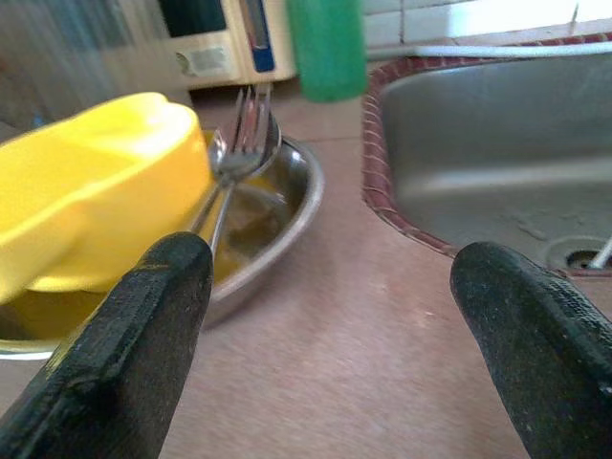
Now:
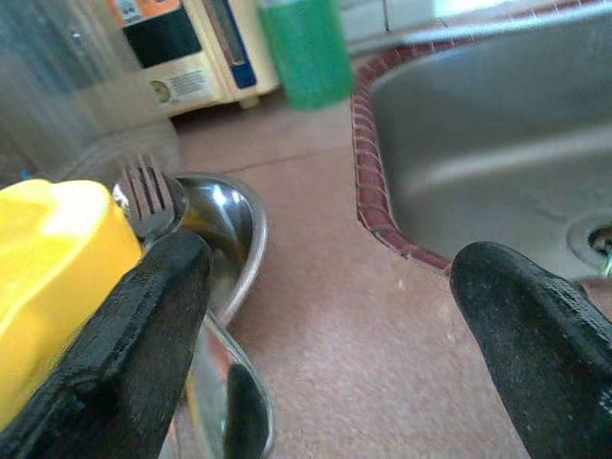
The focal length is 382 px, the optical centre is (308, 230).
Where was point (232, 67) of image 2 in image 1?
[254, 50]
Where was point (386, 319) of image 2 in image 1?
[385, 284]
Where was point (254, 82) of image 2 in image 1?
[272, 68]
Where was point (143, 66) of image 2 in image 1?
[169, 36]
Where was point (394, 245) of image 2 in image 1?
[396, 224]
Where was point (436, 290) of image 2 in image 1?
[432, 265]
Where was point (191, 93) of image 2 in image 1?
[210, 69]
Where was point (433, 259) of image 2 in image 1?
[431, 240]
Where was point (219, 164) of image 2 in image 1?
hidden
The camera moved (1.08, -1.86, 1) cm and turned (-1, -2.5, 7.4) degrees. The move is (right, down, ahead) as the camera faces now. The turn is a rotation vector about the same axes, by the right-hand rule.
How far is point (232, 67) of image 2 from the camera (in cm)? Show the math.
In image 1: (254, 50)
Lens distortion: small
Without the rotation = (254, 50) rotated by (1, 2.5, -7.4) degrees = (247, 50)
Shift in y = 50 − 67 = -17 px
Pixels from centre = 50 − 230 = -180 px
Depth = (focal length × move down − pixels from centre × move ahead) / shift = (382 × (-1.86) − (-180) × 1) / (-17) = (-710.52 − (-180)) / (-17) = -530.52 / (-17) = 31.2 cm
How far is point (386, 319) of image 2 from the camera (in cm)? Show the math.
In image 1: (385, 284)
Lens distortion: small
Without the rotation = (385, 284) rotated by (1, 2.5, -7.4) degrees = (408, 266)
Shift in y = 266 − 319 = -53 px
Pixels from centre = 266 − 230 = 36 px
Depth = (focal length × move down − pixels from centre × move ahead) / shift = (382 × (-1.86) − 36 × 1) / (-53) = (-710.52 − 36) / (-53) = -746.52 / (-53) = 14.1 cm
